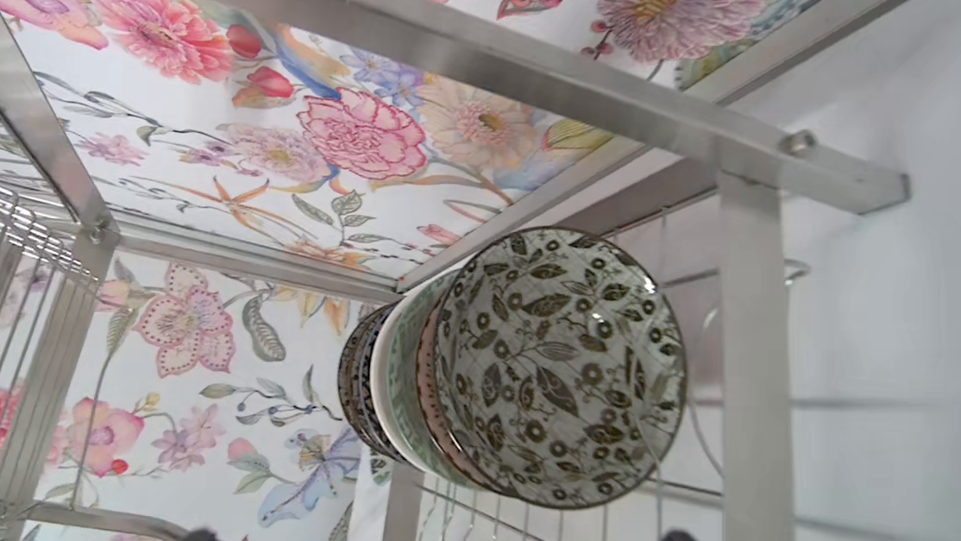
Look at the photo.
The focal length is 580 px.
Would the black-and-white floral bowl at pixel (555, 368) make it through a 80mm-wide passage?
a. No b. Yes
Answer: a
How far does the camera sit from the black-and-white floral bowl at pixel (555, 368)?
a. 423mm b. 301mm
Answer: b
